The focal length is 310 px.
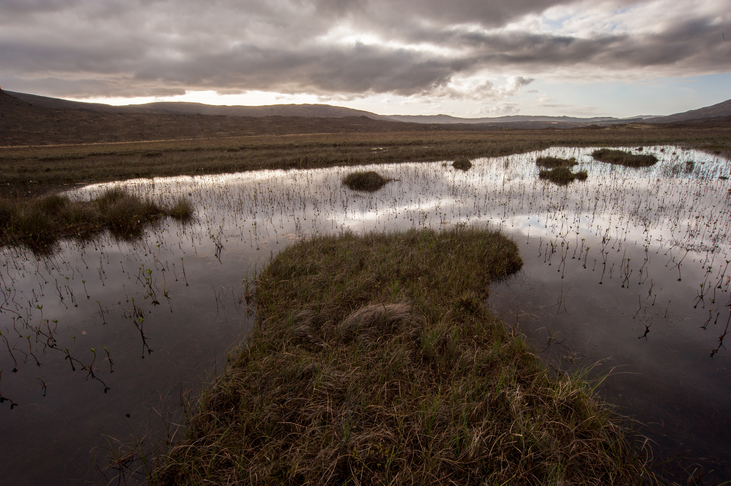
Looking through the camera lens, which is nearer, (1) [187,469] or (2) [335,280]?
(1) [187,469]

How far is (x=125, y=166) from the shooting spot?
22781 mm

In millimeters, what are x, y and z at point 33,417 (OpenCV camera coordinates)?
(-3922, 2059, 3600)

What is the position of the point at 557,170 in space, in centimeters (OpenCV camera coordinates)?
(1078, -406, 1714)

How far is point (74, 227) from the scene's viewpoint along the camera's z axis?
983cm

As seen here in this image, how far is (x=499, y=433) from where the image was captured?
9.89 ft

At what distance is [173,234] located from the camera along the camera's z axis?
9633 millimetres

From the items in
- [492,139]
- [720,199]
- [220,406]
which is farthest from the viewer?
[492,139]

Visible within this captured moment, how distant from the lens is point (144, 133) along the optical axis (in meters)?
68.3

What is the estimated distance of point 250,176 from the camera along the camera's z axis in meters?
19.0

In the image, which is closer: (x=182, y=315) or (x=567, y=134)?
(x=182, y=315)

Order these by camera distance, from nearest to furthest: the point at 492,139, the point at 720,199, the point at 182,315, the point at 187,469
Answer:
the point at 187,469 < the point at 182,315 < the point at 720,199 < the point at 492,139

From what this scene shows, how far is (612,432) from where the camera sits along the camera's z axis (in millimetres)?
3258

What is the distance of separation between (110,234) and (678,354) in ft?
45.5

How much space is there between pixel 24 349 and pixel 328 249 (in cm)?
540

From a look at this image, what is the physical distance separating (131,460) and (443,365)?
141 inches

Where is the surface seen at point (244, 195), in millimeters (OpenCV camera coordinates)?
(-5566, -2183, 14016)

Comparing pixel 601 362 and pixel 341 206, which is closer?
pixel 601 362

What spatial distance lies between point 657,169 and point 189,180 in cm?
2787

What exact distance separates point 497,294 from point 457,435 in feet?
12.5

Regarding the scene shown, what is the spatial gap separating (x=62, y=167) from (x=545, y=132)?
245 ft

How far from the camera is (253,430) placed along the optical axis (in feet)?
10.4

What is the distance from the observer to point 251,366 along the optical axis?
3920 millimetres
